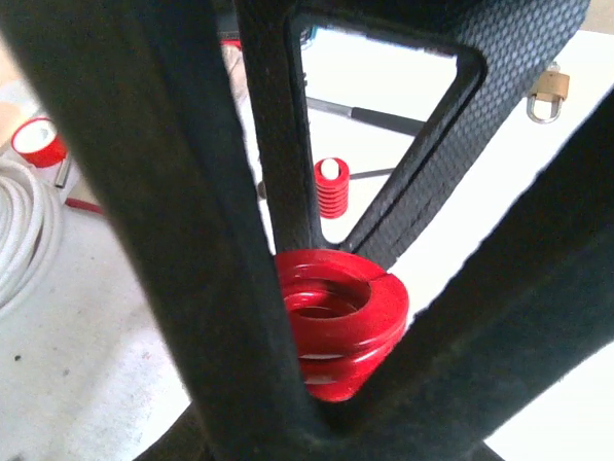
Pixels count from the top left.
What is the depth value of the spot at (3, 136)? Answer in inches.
Estimated at 17.5 inches.
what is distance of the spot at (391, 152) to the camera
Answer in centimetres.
Estimated at 41.0 centimetres.
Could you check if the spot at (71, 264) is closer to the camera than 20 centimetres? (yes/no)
No
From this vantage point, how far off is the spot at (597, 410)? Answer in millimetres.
It's about 278 millimetres away.
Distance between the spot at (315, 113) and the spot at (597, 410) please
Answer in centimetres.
About 36.9 centimetres, straight-line.
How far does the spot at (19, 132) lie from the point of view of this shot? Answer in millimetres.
Around 432 millimetres.
